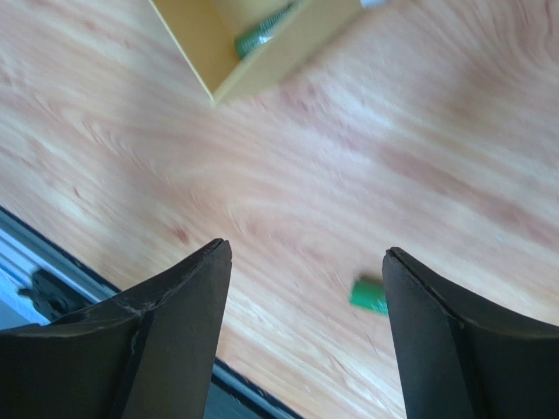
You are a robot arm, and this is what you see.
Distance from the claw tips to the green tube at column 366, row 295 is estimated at 12.2 cm.
